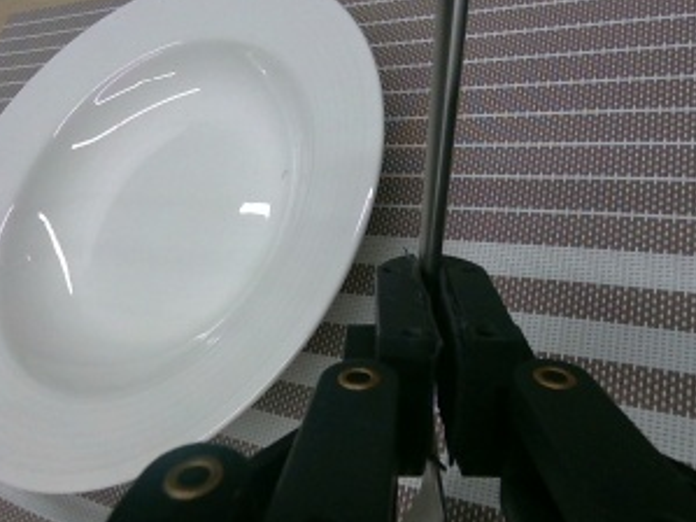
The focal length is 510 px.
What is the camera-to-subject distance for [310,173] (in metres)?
0.170

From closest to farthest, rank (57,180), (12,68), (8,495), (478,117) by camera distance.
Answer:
(478,117), (8,495), (57,180), (12,68)

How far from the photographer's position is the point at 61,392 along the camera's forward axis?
183 mm

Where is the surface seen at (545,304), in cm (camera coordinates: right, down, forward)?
(6.0, 1.3, 15.0)

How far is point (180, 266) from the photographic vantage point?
20.5 cm

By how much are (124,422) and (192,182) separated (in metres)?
0.103

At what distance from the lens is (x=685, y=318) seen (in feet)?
0.438

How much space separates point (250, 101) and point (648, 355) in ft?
0.579

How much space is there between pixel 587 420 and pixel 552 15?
0.581 ft

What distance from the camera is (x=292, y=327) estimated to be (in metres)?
0.143

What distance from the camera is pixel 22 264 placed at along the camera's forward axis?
8.96 inches

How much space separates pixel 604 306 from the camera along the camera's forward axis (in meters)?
0.143

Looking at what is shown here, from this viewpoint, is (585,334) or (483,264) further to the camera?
(483,264)

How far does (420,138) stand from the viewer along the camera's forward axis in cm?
19.1

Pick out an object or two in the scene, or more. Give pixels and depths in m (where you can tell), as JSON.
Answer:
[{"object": "long silver utensil", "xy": [443, 113]}, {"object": "grey-and-white striped woven placemat", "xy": [645, 159], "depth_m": 0.153}, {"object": "round white ceramic plate", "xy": [157, 217], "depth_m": 0.221}]

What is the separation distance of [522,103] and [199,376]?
5.65 inches

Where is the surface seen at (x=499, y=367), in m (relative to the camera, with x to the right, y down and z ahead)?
(0.023, 0.016, 0.074)

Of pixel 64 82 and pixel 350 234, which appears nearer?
pixel 350 234
